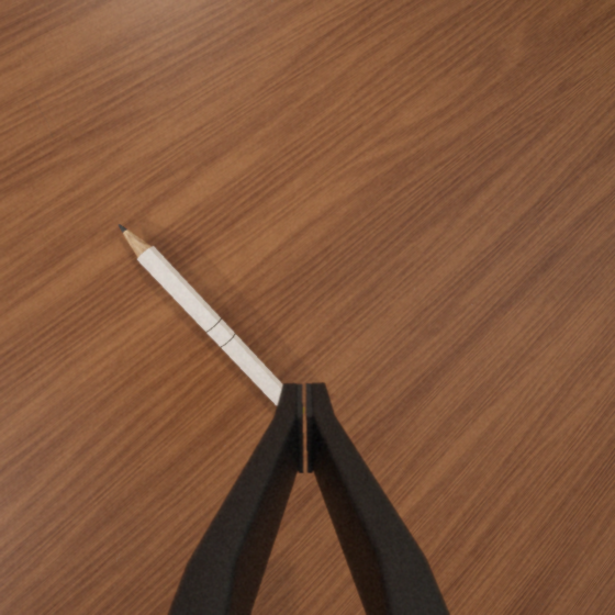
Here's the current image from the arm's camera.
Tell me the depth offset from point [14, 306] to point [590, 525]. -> 10.2 centimeters
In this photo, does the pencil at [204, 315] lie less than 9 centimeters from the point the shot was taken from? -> nope
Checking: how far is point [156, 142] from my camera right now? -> 18.9 centimeters
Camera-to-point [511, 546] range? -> 25.3 centimeters
